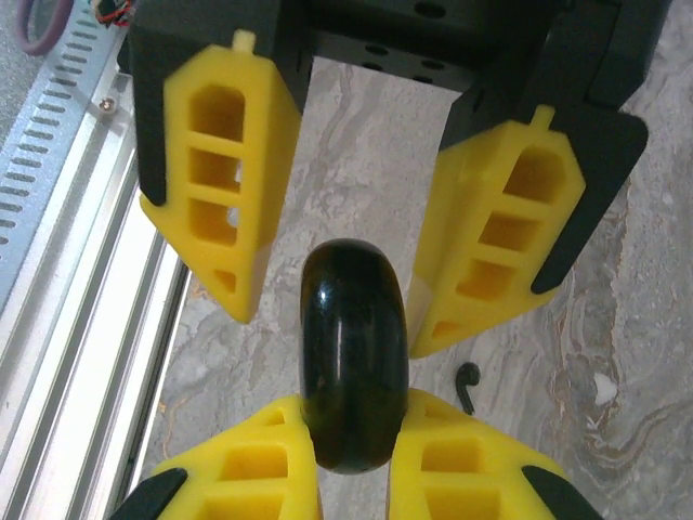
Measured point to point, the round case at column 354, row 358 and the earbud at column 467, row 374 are 0.227 m apart.
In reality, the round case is 0.020 m wide.
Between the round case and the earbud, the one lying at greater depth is the earbud.
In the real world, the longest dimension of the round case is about 0.045 m.
